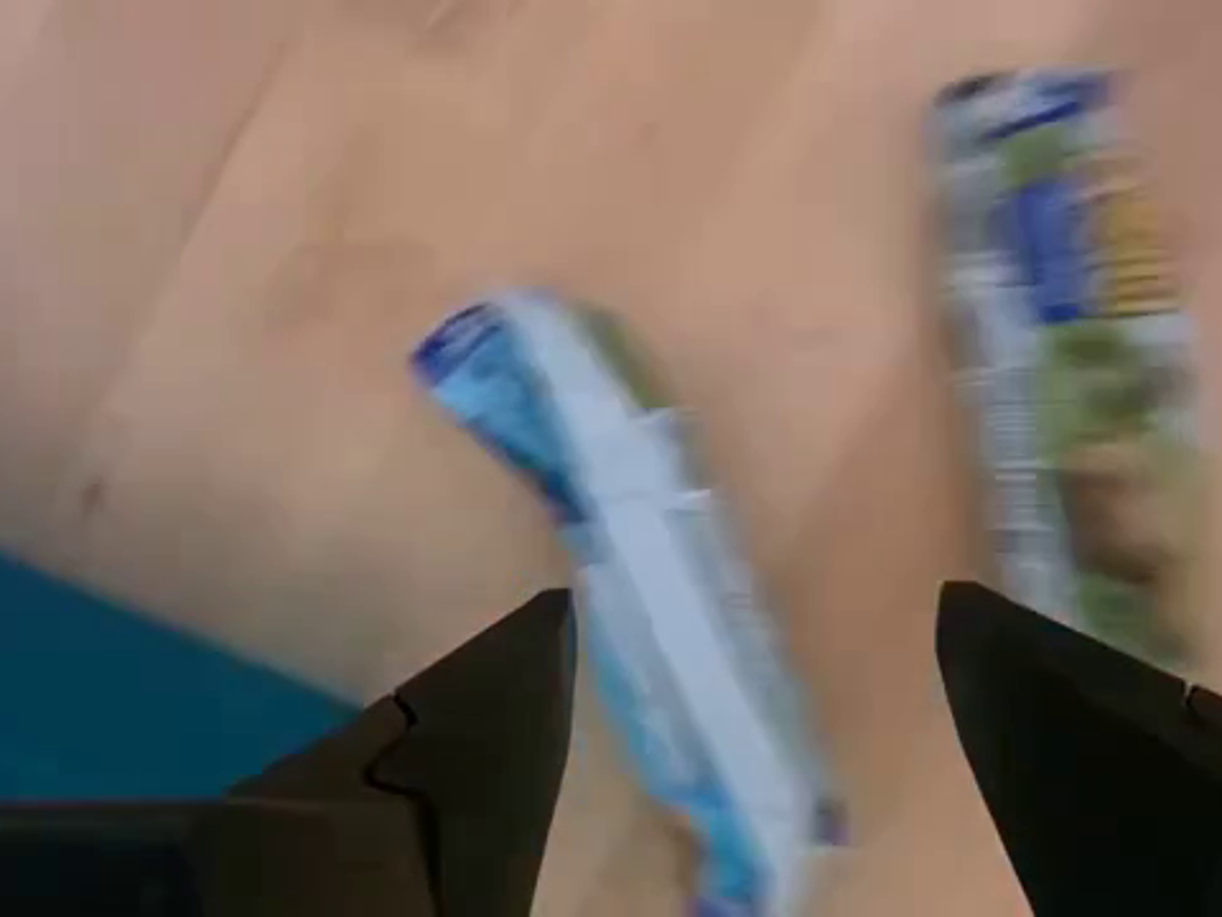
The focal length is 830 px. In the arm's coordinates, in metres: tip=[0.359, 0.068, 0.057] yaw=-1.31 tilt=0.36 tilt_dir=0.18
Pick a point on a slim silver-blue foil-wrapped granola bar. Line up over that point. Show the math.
Slim silver-blue foil-wrapped granola bar: pixel (630, 576)
Spot straight below the gripper: (724, 572)
Error right in the image ≈ -0.018 m
Error up in the image ≈ 0.000 m
Image right, in the arm's axes = (cos(yaw), sin(yaw)) = (cos(-1.31), sin(-1.31)) = (0.258, -0.966)
Image up, in the arm's axes = (-sin(yaw), cos(yaw)) = (0.966, 0.258)
Move = error right × image right + error up × image up = -0.018 × (0.258, -0.966) + 0.000 × (0.966, 0.258) = (-0.005, 0.017) m
New position = tip + move = (0.359, 0.068) + (-0.005, 0.017) = (0.354, 0.085) m
Length of the move = √((-0.005)² + 0.017²) = 0.018 m
Already lined up (within 0.02 m)? 0.018 < 0.02, so yes
